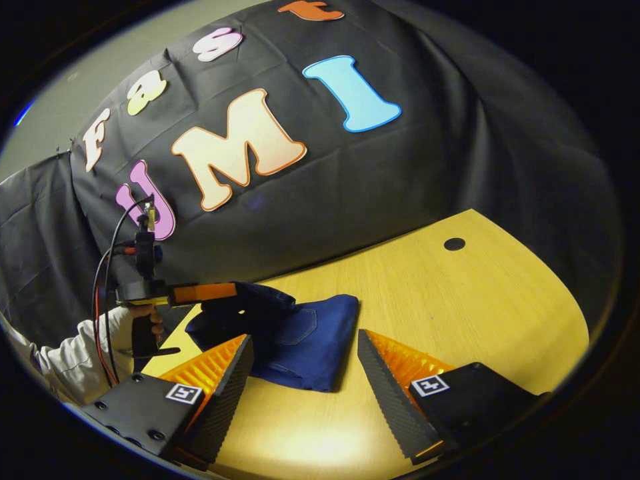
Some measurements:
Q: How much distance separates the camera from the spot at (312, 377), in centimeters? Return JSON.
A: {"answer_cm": 27.5}
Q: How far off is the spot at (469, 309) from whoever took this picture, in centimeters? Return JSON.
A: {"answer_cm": 28.3}
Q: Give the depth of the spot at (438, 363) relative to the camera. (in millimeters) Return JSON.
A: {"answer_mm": 83}
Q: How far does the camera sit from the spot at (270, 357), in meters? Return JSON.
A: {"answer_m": 0.348}
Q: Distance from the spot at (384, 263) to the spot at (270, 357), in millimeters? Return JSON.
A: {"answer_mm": 369}
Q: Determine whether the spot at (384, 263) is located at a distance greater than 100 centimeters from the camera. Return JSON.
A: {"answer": false}
